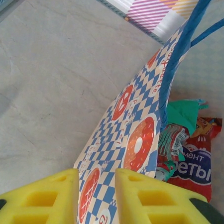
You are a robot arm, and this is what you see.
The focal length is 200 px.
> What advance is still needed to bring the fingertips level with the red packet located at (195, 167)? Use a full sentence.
Projected onto the approach axis, the distance from the fingertips to the red packet located at (195, 167) comes to 14.1 cm.
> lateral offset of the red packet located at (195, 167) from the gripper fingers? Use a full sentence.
Taken left-right from the claw, the red packet located at (195, 167) is located 14.2 cm right.
